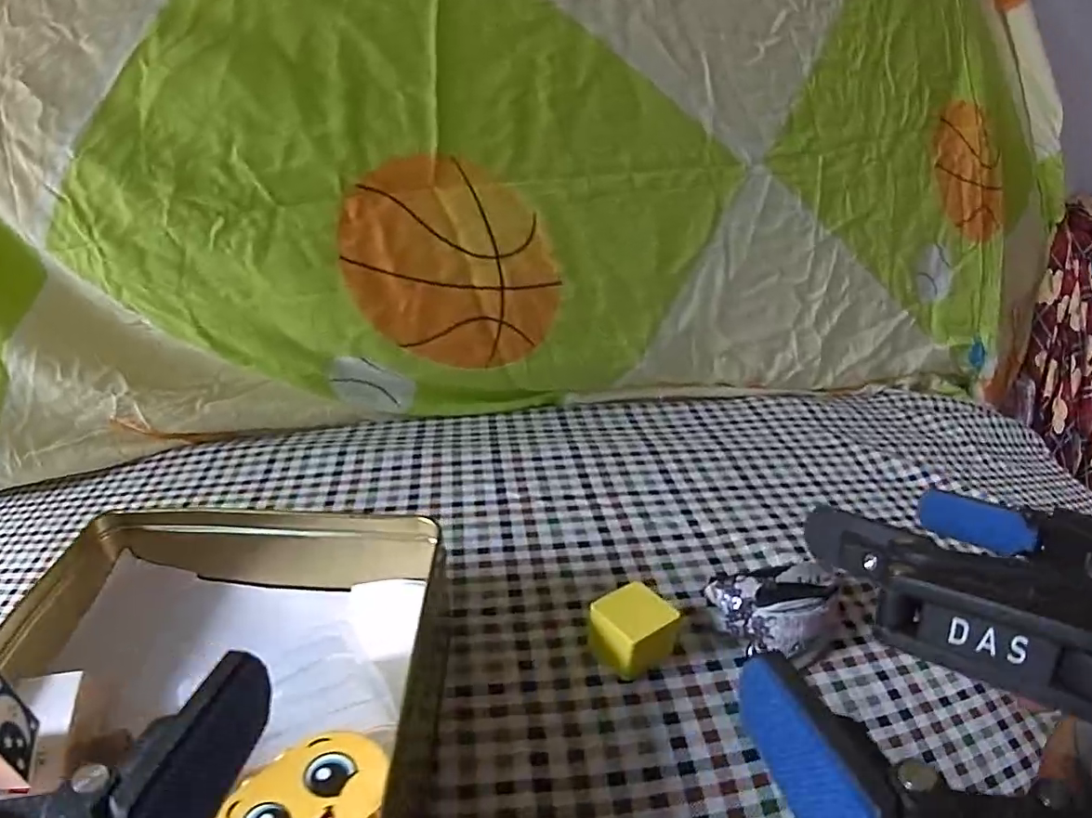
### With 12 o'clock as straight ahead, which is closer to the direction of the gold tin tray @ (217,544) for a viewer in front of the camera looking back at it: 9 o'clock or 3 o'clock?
3 o'clock

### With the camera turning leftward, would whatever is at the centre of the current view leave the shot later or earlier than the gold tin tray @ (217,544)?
earlier

